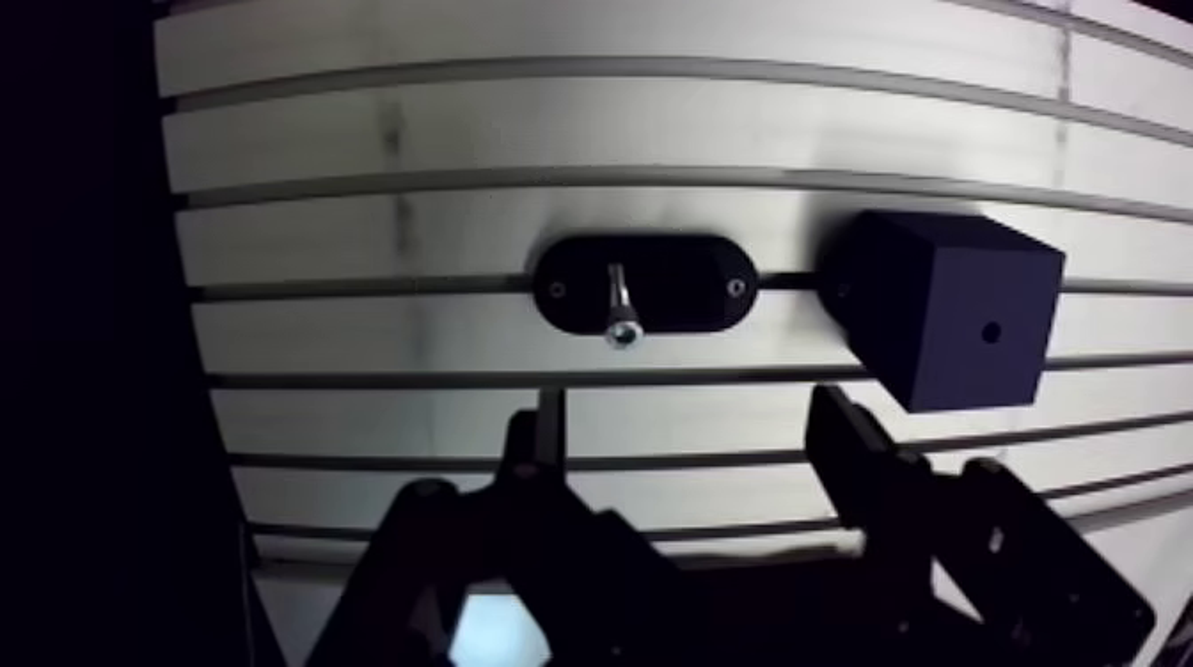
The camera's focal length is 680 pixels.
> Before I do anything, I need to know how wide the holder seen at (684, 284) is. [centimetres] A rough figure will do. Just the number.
4
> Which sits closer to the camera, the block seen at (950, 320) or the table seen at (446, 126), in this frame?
block
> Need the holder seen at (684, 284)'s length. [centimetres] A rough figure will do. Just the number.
10
